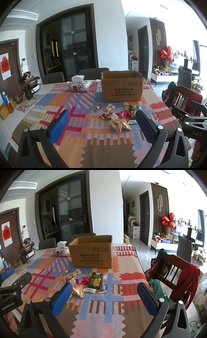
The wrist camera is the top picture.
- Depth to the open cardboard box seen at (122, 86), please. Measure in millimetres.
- 402 millimetres
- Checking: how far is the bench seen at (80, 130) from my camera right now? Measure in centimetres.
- 29.0 centimetres
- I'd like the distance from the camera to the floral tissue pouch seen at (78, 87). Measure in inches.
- 23.4 inches
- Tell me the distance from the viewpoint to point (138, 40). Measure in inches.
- 109.6 inches
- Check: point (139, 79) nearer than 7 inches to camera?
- no
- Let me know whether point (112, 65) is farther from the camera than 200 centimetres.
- no
